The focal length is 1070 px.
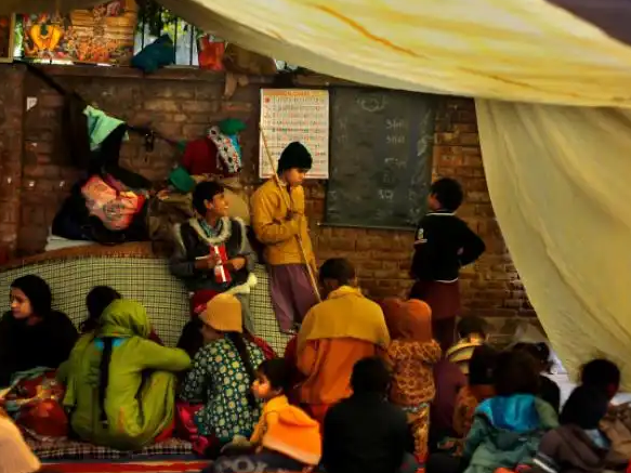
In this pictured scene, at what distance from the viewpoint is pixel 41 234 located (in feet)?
23.1

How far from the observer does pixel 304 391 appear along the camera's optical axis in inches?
203

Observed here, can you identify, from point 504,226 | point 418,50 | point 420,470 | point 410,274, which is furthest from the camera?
point 410,274

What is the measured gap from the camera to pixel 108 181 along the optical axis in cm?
666

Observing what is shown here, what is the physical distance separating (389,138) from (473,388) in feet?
9.95

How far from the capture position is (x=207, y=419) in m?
5.16

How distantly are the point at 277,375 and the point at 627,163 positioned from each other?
184cm

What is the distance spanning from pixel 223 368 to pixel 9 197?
255cm

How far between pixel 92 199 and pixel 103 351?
5.55ft

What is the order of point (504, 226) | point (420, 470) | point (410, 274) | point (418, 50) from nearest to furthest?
point (418, 50), point (504, 226), point (420, 470), point (410, 274)

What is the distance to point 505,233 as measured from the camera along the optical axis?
168 inches

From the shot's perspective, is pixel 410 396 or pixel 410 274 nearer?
pixel 410 396

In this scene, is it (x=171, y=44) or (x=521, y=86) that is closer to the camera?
(x=521, y=86)

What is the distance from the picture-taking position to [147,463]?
16.5 feet

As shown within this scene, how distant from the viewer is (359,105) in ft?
23.8

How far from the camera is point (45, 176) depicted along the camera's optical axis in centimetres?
704

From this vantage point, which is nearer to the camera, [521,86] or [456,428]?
[521,86]

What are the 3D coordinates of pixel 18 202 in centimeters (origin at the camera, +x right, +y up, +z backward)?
(-194, 22, -697)

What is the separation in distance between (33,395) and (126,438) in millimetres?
580

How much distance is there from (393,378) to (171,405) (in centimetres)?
114

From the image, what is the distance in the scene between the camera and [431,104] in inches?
288

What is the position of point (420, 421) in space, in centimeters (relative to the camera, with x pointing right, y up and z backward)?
(50, -88, -510)

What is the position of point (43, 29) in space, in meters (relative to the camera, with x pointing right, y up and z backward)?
(-1.77, 1.35, -6.93)
